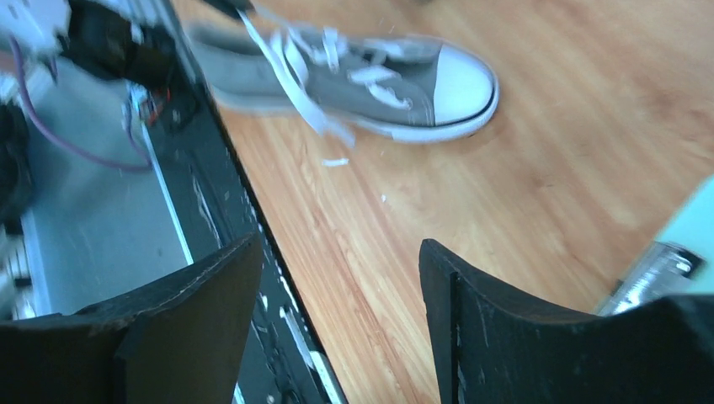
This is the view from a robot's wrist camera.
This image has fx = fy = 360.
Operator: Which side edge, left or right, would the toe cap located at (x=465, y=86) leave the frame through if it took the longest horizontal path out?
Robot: Left
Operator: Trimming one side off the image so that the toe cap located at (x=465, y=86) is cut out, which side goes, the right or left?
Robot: Right
